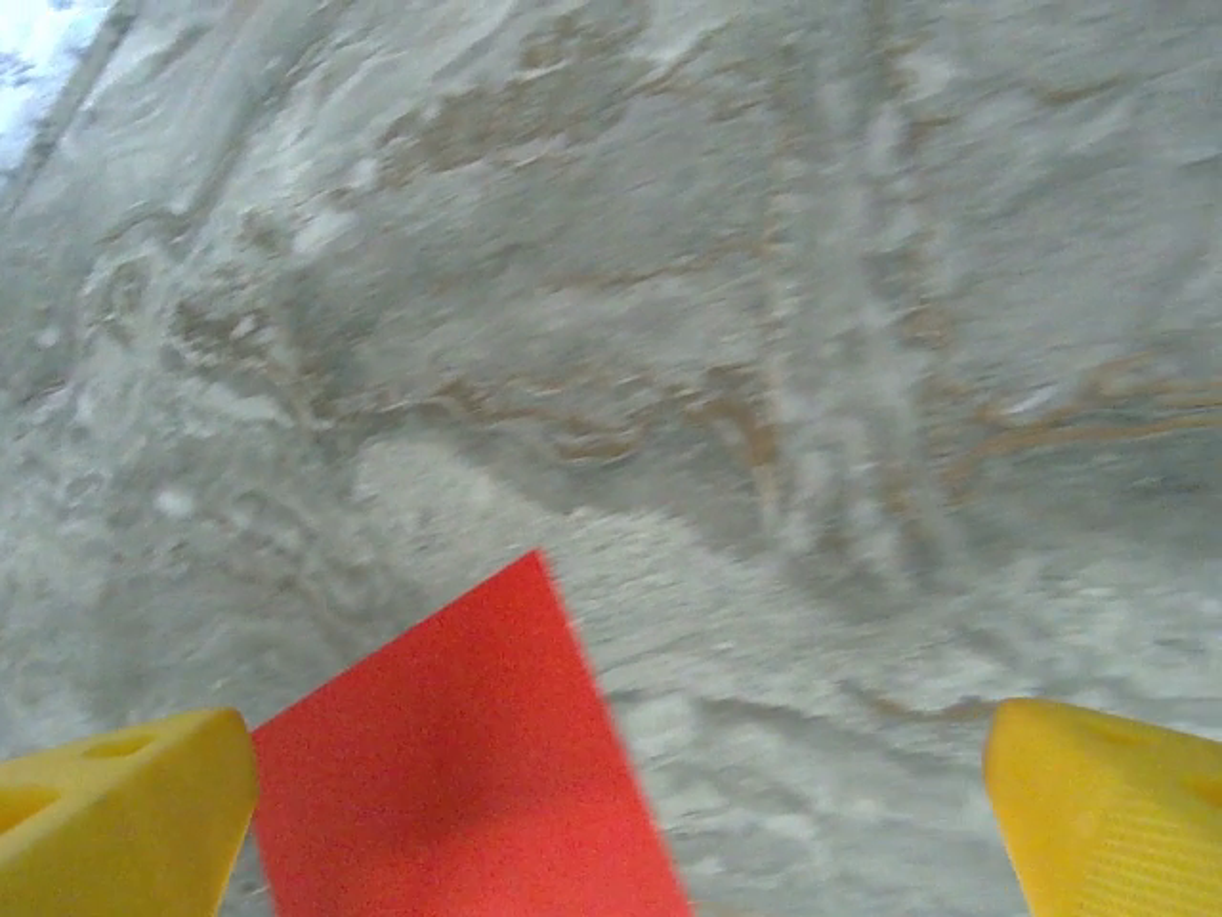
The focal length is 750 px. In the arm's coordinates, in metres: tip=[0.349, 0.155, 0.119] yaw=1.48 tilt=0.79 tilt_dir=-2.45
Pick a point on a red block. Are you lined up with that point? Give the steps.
Red block: pixel (451, 778)
Where the gripper would land if lowered straight down: (869, 633)
Error right in the image ≈ -0.141 m
Error up in the image ≈ -0.057 m
Image right, in the arm's axes = (cos(yaw), sin(yaw)) = (cos(1.48), sin(1.48)) = (0.091, 0.996)
Image up, in the arm's axes = (-sin(yaw), cos(yaw)) = (-0.996, 0.091)
Move = error right * image right + error up * image up = -0.141 * (0.091, 0.996) + (-0.057) * (-0.996, 0.091) = (0.044, -0.146) m
Target = tip + move = (0.349, 0.155) + (0.044, -0.146) = (0.393, 0.009) m
Distance to move = sqrt(0.044^2 + (-0.146)^2) = 0.152 m
Lined up (within 0.02 m)? 0.152 >= 0.02, so no
